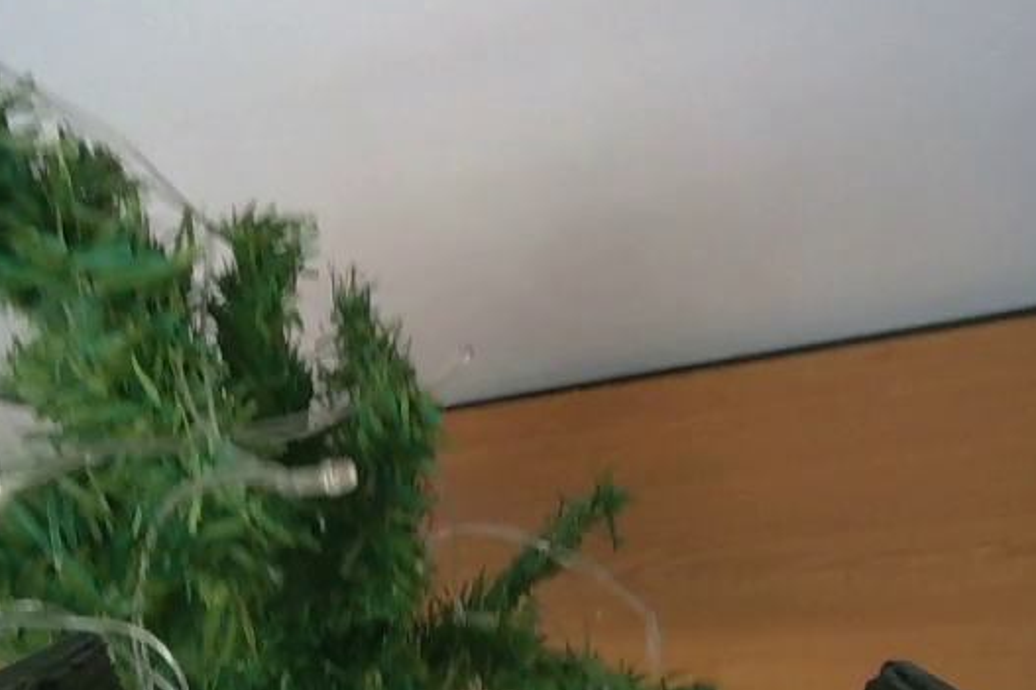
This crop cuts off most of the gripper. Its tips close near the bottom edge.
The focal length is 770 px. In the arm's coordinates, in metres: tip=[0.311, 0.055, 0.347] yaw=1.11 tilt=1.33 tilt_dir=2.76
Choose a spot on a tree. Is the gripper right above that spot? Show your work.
Tree: at (311, 628)
Spot straight below the gripper: below the picture
Error right in the picture ≈ -0.076 m
Error up in the picture ≈ 0.066 m
Picture right, in the arm's axes = (cos(yaw), sin(yaw)) = (cos(1.11), sin(1.11)) = (0.445, 0.896)
Picture up, in the arm's axes = (-sin(yaw), cos(yaw)) = (-0.896, 0.445)
Move = error right × picture right + error up × picture up = -0.076 × (0.445, 0.896) + 0.066 × (-0.896, 0.445) = (-0.093, -0.039) m
Target = tip + move = (0.311, 0.055) + (-0.093, -0.039) = (0.218, 0.016) m
Length of the move = √((-0.093)² + (-0.039)²) = 0.101 m
Lined up (within 0.02 m)? 0.101 ≥ 0.02, so no
